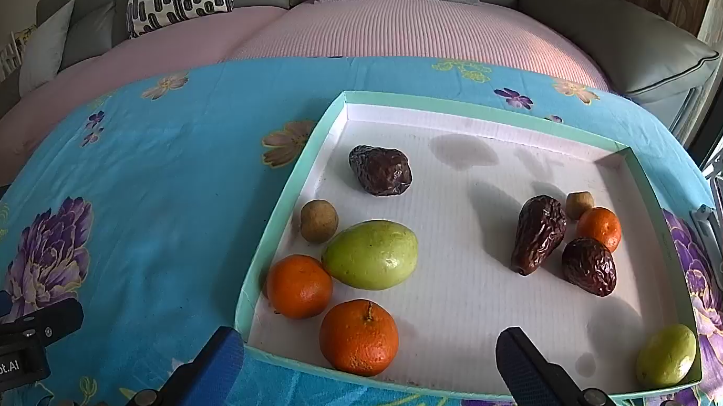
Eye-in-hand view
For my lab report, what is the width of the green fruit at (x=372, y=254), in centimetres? 5.1 centimetres
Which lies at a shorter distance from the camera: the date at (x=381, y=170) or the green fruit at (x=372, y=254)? the green fruit
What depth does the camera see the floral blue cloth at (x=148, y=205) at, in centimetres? 23.7 centimetres
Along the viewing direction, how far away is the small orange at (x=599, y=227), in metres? 0.177 metres
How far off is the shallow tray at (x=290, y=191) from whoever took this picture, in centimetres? 20.4 centimetres
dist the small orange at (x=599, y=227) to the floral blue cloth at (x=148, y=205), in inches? 14.0 inches
